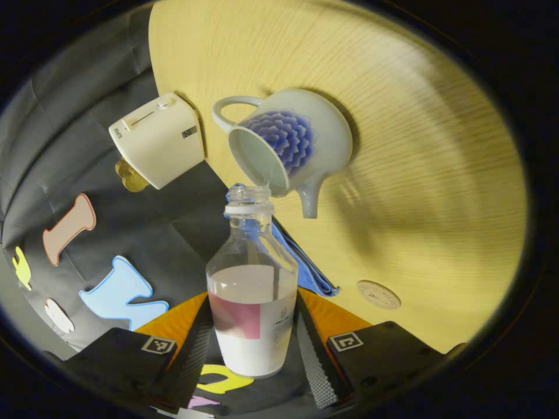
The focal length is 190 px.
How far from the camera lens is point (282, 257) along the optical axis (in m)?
0.106

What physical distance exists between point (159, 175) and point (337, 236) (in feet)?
1.174

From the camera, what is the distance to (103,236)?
34.2 cm

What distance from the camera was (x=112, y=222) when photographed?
36.0cm

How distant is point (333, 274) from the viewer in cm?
33.6

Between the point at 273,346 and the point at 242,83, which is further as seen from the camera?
the point at 242,83

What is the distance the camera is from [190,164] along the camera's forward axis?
0.391 m

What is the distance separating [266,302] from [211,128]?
1.094 ft

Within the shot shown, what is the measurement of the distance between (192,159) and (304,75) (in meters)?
0.344

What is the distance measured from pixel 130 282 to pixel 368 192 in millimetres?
578

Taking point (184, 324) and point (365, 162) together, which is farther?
point (365, 162)

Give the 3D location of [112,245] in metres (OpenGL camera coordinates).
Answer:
(-0.454, -0.116, -0.350)

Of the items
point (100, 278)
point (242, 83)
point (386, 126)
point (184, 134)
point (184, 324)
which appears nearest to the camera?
point (184, 324)

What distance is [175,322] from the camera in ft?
0.248

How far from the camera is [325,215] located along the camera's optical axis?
9.30 inches

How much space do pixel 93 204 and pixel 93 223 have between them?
6.4 centimetres

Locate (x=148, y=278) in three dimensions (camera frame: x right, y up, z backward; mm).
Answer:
(-346, -215, -377)

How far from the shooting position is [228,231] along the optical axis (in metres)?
0.483

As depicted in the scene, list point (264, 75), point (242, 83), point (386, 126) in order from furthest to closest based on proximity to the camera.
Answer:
point (242, 83)
point (264, 75)
point (386, 126)

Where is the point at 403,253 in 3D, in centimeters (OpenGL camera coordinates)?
(13.7, -5.2, -16.5)

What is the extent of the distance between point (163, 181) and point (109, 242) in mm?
278

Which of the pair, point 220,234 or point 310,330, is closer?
point 310,330

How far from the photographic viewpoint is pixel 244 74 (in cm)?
14.7
